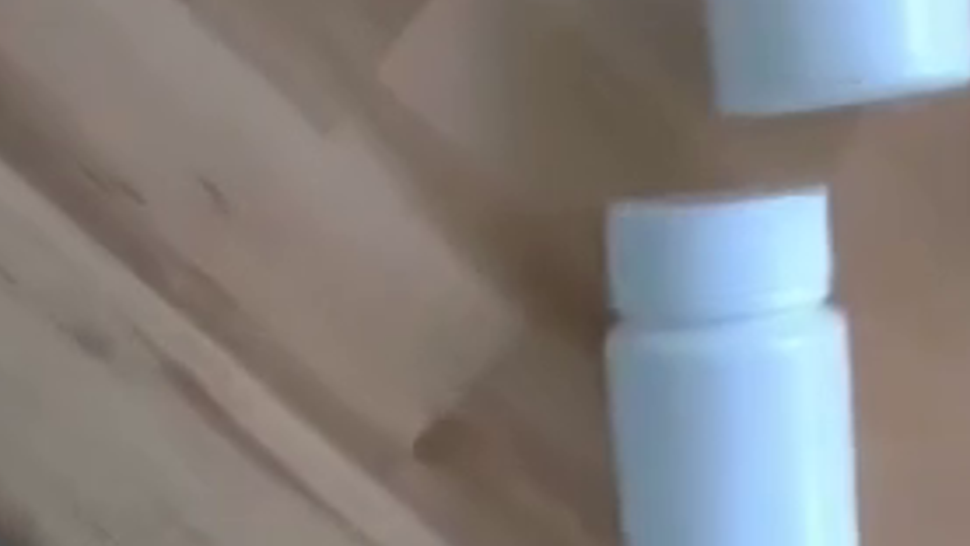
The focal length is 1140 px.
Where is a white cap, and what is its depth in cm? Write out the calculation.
Pixel: (716, 257)
Edge pixels: (609, 266), (833, 248)
Apparent size = √((833 − 609)² + (266 − 248)²) = 225 px
True size ≈ 3.5 cm
Depth = focal length × true size / apparent size = 1140 × 3.5 / 225 = 17.7 cm
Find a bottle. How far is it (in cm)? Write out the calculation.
Pixel: (726, 351)
Edge pixels: (615, 427), (849, 411)
Apparent size = √((849 − 615)² + (427 − 411)²) = 235 px
True size ≈ 3.8 cm
Depth = focal length × true size / apparent size = 1140 × 3.8 / 235 = 18.4 cm
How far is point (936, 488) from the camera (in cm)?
21.8
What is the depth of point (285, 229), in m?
0.209
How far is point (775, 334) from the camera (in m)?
0.174
